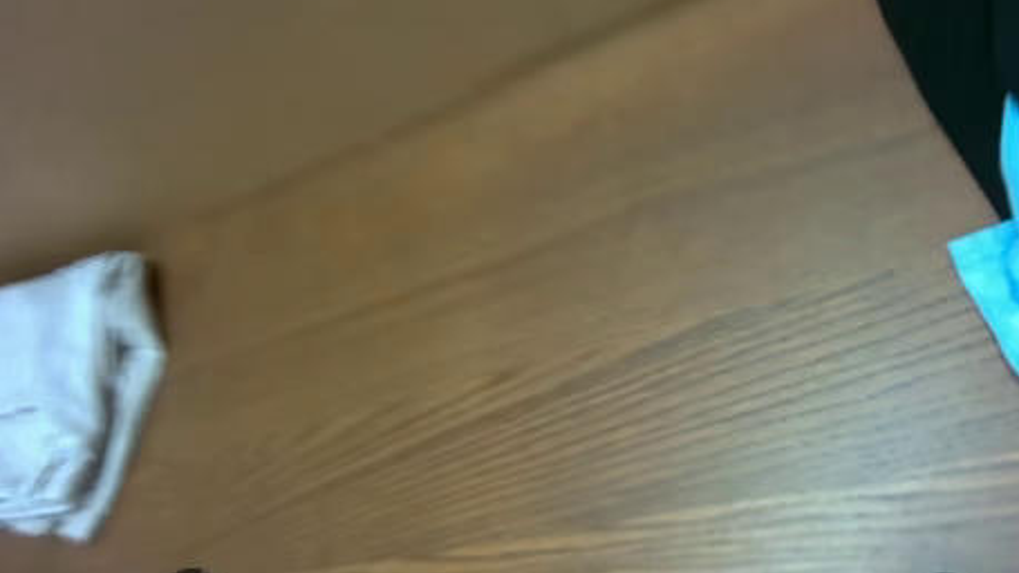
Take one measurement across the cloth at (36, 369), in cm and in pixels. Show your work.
Actual size ≈ 25.4 cm
Opposite edges: (31, 534), (39, 279)
Size in pixels = sqrt((39 - 31)^2 + (534 - 279)^2) = 255 px
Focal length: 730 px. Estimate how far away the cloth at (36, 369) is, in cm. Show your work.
Depth = focal length * actual size / size in pixels = 730 * 25.4 / 255 = 72.7 cm
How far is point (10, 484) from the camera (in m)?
0.70
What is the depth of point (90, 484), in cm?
68.1
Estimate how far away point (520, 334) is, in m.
0.54
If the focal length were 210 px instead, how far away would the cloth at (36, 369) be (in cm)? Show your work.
Depth = focal length * actual size / size in pixels = 210 * 25.4 / 255 = 20.9 cm
